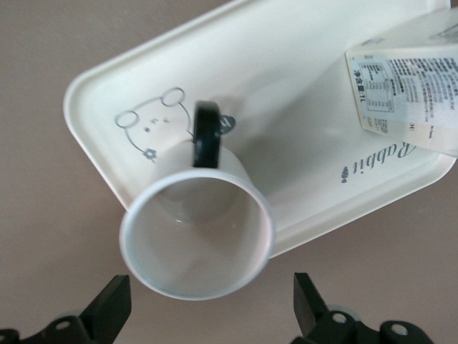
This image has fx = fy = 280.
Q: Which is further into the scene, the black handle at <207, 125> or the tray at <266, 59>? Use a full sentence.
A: Between the black handle at <207, 125> and the tray at <266, 59>, the object deeper in the scene is the tray.
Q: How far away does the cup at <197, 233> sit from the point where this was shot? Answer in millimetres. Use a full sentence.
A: The camera is separated from the cup at <197, 233> by 250 millimetres.
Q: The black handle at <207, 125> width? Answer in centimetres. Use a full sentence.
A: The breadth of the black handle at <207, 125> is about 1.5 centimetres.
